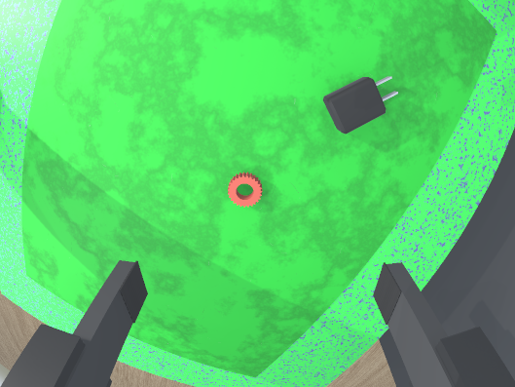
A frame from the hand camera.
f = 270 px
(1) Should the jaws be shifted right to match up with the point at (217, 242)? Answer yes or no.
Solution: no
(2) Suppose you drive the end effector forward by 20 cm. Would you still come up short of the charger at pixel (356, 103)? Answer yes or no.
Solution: no
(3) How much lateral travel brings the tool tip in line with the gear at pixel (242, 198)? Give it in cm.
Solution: 1.5 cm left
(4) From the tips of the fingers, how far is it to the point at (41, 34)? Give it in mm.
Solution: 280 mm
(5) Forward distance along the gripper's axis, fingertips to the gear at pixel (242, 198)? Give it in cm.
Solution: 11.0 cm
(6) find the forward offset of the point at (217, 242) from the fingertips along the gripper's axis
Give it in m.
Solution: 0.116 m
